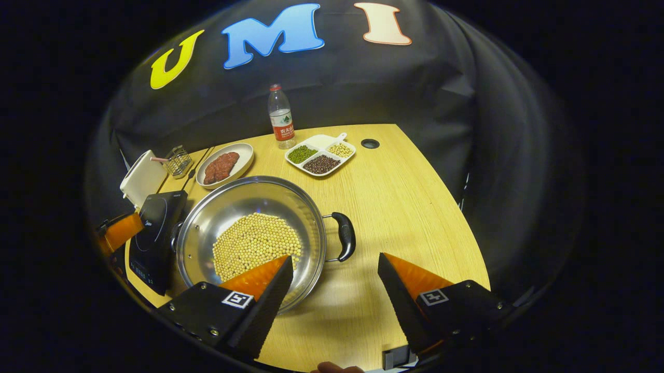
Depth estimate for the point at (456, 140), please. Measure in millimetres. Approx. 493 millimetres.
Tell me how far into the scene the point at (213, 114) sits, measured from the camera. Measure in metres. Approx. 0.452 metres.
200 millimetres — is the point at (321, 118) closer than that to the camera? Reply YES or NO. NO.
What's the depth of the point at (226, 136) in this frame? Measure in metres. Approx. 0.547 metres.
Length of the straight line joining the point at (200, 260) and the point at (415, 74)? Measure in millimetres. Approx. 831 millimetres.
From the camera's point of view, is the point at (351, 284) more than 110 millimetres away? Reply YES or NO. YES.
